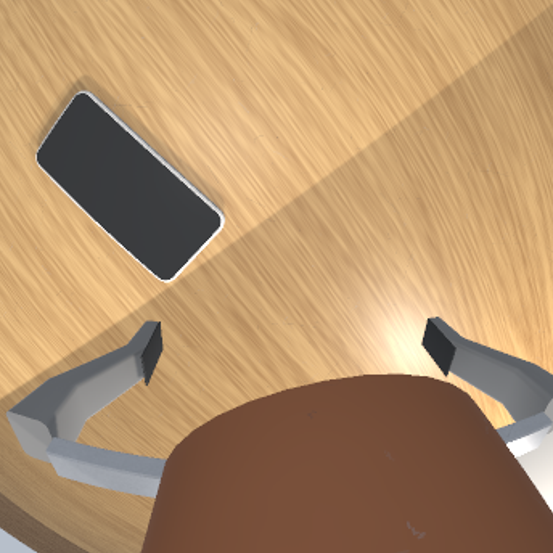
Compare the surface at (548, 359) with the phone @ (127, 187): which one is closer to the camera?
The phone @ (127, 187)
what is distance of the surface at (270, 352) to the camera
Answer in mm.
About 282 millimeters
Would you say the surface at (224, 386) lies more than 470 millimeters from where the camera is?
No
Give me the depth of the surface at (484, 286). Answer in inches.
About 10.9 inches
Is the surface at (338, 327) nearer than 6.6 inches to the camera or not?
No
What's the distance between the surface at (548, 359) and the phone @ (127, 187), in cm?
About 48.7 centimeters
